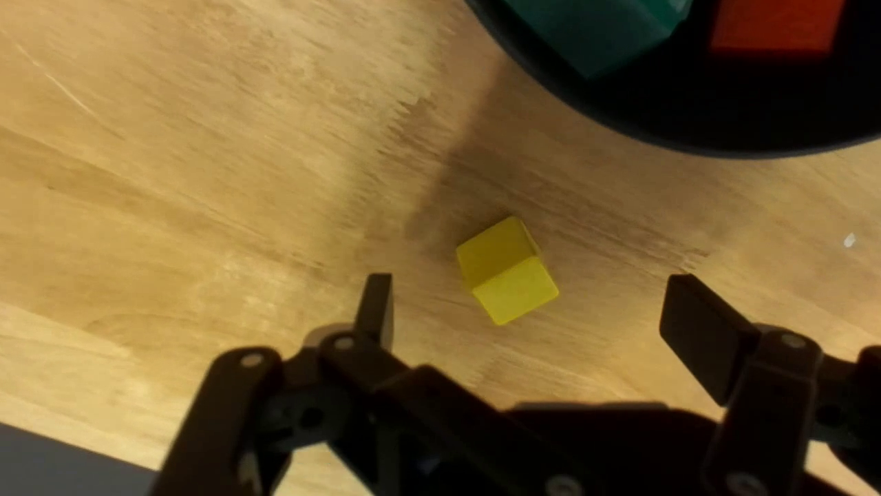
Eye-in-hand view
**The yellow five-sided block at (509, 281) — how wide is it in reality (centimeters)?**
2.8

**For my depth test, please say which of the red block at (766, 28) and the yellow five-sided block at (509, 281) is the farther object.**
yellow five-sided block

